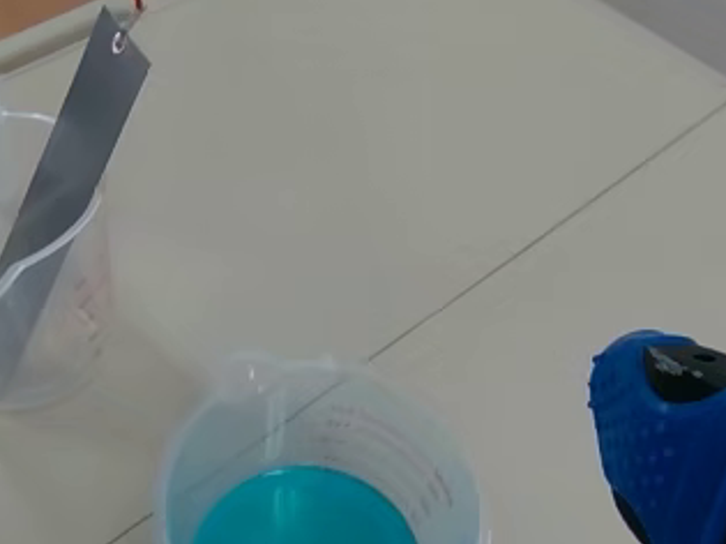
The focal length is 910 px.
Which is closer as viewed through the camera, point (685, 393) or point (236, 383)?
point (685, 393)

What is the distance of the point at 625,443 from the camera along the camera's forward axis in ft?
0.36

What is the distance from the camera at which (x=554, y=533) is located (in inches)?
13.57

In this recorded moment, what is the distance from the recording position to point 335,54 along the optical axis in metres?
0.52

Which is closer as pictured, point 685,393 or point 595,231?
point 685,393

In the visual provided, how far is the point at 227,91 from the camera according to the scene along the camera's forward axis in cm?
49.1

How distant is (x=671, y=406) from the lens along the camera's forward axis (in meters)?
0.10

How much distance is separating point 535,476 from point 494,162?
178mm

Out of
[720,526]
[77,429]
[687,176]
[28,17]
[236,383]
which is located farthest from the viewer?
[28,17]

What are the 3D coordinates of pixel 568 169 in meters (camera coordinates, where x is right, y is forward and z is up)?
(0.105, 0.475, 0.052)

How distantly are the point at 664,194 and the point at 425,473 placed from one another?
258 millimetres

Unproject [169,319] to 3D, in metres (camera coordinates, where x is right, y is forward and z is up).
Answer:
(-0.085, 0.393, -0.021)

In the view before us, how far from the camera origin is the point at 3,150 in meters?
0.35

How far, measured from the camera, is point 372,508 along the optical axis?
0.992 feet

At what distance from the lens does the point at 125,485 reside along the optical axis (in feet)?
1.11

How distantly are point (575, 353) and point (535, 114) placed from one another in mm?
157

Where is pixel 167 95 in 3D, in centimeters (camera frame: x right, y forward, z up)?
(-10.5, 48.5, 9.4)

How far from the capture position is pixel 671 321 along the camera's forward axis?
0.42 meters

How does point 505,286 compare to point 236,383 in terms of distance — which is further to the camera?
point 505,286

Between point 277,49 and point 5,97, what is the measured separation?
0.494ft

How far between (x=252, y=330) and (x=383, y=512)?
4.72 inches

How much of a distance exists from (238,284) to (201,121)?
11.1 cm

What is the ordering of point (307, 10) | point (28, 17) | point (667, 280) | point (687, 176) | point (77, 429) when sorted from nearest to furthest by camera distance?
point (77, 429) → point (667, 280) → point (687, 176) → point (307, 10) → point (28, 17)
